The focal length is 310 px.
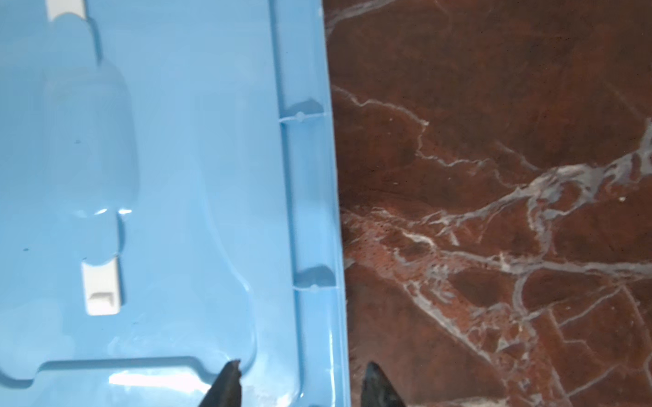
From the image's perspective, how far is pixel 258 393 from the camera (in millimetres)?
160

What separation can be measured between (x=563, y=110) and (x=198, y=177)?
0.565ft

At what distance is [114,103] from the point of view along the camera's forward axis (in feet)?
0.47

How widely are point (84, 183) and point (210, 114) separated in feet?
0.24

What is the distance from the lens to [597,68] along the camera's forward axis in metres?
0.15

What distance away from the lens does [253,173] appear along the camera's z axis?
0.491 ft

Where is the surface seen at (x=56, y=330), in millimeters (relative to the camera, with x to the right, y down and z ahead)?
(-146, 64, 156)

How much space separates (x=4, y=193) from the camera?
5.86 inches

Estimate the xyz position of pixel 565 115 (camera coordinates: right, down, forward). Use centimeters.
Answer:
(10.7, -3.8, 15.2)

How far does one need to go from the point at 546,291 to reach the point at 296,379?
0.419ft

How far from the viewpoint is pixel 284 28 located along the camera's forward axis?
0.471ft

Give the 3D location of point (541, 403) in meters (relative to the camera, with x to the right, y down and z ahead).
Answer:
(0.104, 0.091, 0.165)

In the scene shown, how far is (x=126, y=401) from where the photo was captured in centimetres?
16.0

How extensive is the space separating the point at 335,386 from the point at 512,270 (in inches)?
3.96

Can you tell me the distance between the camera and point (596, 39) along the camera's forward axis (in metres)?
0.15

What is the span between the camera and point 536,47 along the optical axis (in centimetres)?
14.9

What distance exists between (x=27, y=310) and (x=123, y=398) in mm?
70

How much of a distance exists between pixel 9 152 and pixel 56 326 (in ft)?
0.29
